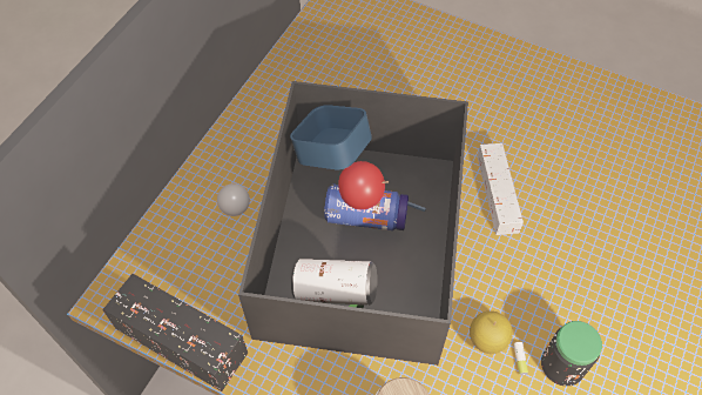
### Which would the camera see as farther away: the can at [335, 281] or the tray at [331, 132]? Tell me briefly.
I think the tray.

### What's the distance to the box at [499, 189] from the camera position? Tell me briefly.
Depth: 1.28 m.

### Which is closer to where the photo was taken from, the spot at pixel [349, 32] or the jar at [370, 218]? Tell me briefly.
The jar at [370, 218] is closer.

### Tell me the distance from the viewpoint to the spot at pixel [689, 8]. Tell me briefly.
Depth: 2.58 m.

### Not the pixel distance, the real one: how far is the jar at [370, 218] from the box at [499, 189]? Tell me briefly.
About 0.24 m, straight-line.

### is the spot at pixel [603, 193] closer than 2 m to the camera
Yes.

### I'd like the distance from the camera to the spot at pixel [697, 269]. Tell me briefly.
About 1.25 m.

